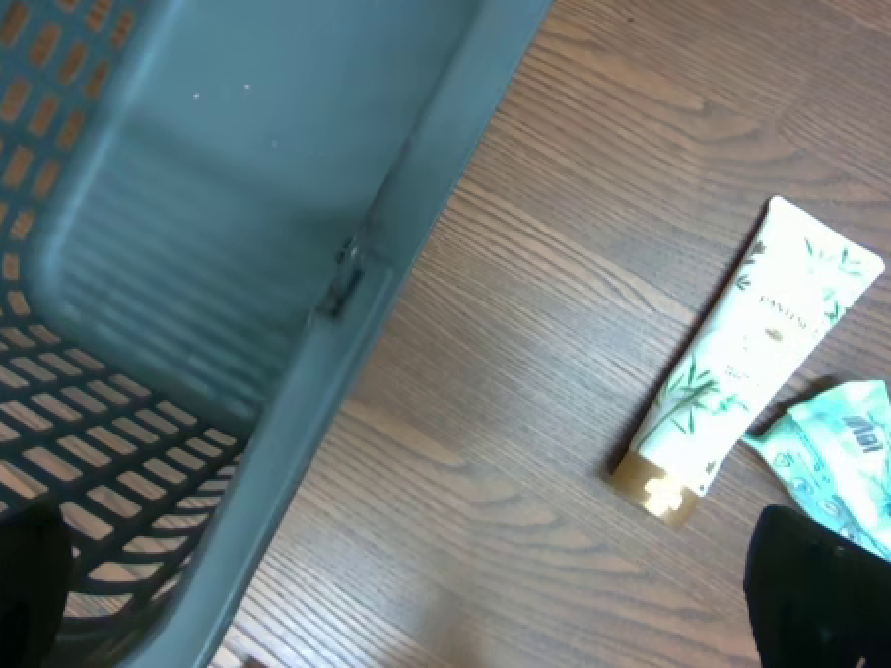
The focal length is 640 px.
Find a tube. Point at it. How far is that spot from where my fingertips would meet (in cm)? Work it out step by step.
Where the fingertips would meet: pixel (393, 542), depth ≈ 9.5 cm
Tube: pixel (805, 272), depth ≈ 39.0 cm
Ahead = object depth − fingertip depth = 39.0 − 9.5 = 29.5 cm
Right of the fingertips ≈ 25.0 cm
Down from the fingertips ≈ -6.0 cm
Distance = √(ahead² + right² + down²) = √(29.5² + 25.0² + (-6.0)²) = 39.1 cm
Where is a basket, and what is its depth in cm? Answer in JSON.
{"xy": [117, 154], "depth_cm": 46.3}
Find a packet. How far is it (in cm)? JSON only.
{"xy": [826, 448], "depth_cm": 37.6}
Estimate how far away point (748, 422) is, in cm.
38.3
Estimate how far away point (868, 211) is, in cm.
40.4
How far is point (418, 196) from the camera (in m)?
0.16
